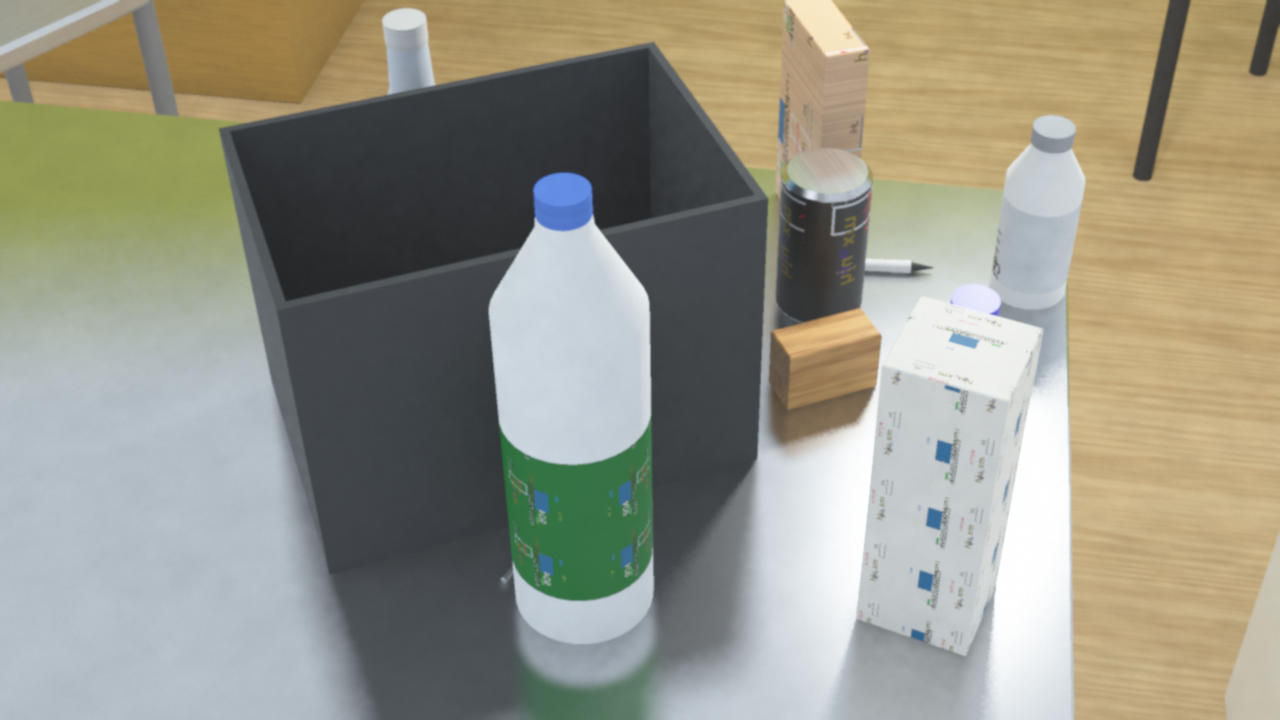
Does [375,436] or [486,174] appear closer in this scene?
[375,436]

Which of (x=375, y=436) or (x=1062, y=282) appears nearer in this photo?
(x=375, y=436)

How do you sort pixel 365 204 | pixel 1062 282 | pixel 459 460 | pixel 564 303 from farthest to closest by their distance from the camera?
1. pixel 1062 282
2. pixel 365 204
3. pixel 459 460
4. pixel 564 303

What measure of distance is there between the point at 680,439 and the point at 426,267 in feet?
0.76

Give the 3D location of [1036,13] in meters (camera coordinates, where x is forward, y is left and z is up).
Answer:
(2.865, -0.671, 0.586)

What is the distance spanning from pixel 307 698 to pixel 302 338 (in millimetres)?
222

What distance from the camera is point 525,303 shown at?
0.90 meters

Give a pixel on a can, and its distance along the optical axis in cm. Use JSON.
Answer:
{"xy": [822, 233], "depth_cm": 121.6}

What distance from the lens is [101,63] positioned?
2.70 m

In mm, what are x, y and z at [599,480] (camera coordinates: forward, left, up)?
(959, 23, -68)

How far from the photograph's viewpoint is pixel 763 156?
8.372ft

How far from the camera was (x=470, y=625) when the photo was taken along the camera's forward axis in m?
1.06

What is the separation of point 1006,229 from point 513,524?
0.47 meters

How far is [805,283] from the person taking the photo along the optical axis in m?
1.25

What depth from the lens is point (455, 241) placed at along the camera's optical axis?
1.21 m

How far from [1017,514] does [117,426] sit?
63.0 centimetres

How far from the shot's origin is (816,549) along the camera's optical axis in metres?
1.10

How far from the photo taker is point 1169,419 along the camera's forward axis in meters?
2.10
